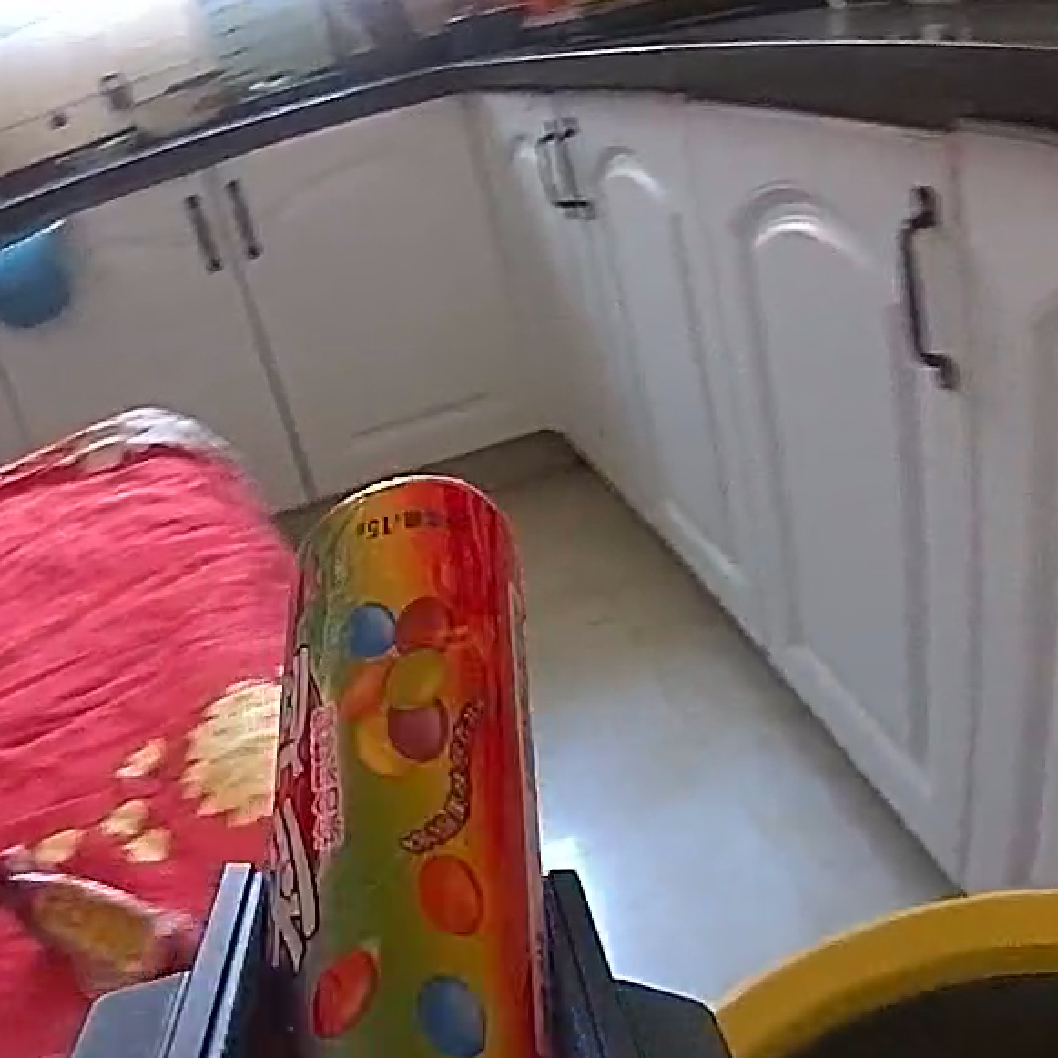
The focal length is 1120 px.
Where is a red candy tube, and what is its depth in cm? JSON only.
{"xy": [412, 818], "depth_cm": 10.6}
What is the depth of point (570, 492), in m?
1.818
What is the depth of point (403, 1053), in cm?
9.2
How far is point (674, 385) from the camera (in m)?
1.189
